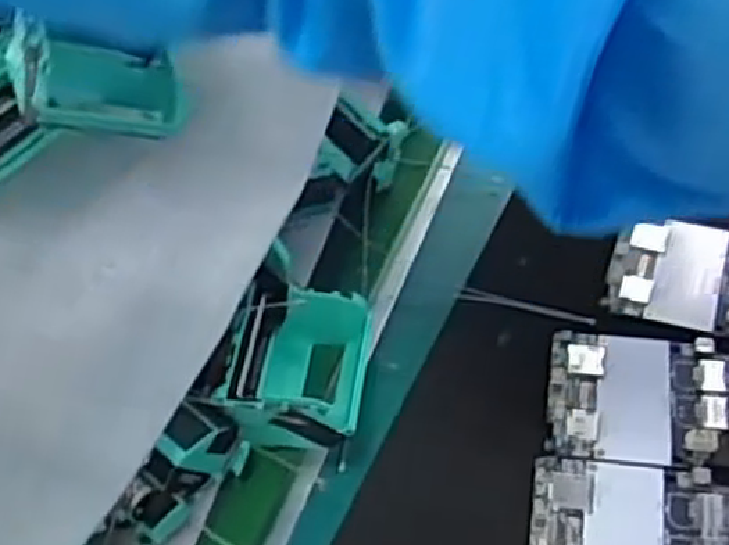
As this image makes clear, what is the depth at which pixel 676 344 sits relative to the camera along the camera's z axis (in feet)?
1.580

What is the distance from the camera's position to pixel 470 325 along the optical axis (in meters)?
0.508

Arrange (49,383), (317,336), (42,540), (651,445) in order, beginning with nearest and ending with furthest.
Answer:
(42,540) < (49,383) < (651,445) < (317,336)

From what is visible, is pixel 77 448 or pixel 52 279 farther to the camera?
pixel 52 279

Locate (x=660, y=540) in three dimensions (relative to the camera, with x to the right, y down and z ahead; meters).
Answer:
(0.123, 0.111, 0.420)

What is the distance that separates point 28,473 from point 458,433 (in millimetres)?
194

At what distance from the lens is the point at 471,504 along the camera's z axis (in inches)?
17.64

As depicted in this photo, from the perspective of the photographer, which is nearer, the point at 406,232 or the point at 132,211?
the point at 132,211

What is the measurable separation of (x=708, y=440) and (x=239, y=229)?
0.739ft

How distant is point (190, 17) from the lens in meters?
0.364

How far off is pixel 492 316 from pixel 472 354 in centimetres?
2.2

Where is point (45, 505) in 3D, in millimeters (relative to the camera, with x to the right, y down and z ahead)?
(-114, 83, 367)

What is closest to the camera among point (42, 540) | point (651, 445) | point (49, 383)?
point (42, 540)

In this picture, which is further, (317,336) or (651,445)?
(317,336)

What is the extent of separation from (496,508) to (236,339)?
0.137 metres

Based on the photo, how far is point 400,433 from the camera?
1.570 ft

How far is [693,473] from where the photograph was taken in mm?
438

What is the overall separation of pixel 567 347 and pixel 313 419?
5.12 inches

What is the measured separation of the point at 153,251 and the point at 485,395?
0.550 feet

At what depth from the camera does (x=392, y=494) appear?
45.5cm

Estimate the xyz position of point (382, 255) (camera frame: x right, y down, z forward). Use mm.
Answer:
(9, -8, 522)

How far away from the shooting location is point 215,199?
46.1 centimetres

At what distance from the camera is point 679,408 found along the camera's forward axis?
460 mm
